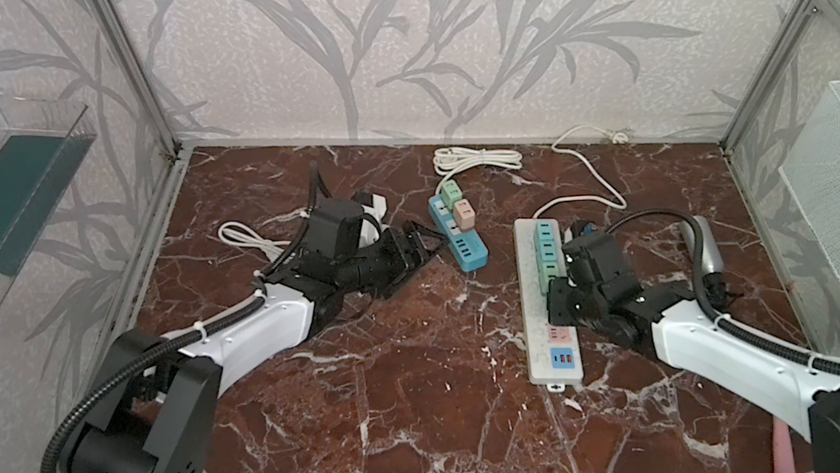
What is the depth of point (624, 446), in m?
0.858
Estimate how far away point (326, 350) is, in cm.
95.7
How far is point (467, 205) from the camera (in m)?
1.048
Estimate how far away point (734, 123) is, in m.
1.242
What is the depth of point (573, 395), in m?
0.908
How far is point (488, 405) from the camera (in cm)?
89.6
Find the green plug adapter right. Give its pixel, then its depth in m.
(451, 194), 1.064 m
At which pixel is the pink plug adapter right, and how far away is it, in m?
(464, 214), 1.036 m
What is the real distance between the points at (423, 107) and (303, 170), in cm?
28.2
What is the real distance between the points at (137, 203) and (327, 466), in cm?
66.3
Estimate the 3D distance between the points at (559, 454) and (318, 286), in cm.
44.8
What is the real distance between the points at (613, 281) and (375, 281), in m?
0.305
